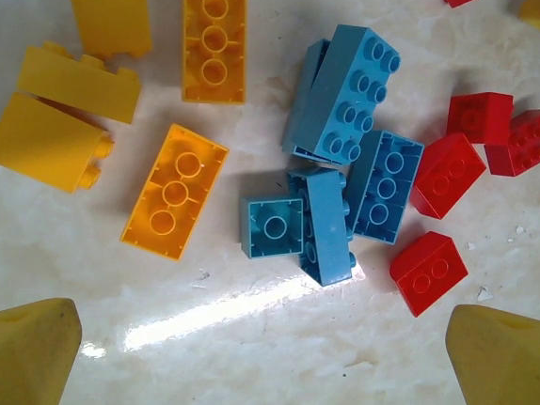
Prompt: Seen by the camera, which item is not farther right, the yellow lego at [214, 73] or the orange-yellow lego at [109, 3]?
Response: the orange-yellow lego

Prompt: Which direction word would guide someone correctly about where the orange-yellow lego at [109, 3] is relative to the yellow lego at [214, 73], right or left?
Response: left

